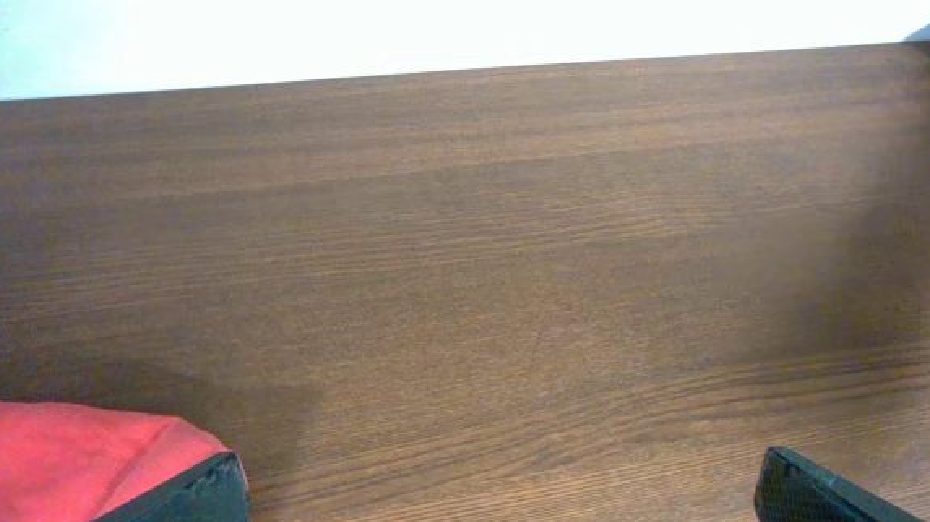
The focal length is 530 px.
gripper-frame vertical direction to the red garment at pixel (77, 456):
Down.
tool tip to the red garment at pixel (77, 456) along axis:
0.136 m.
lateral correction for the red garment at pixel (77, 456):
Left.
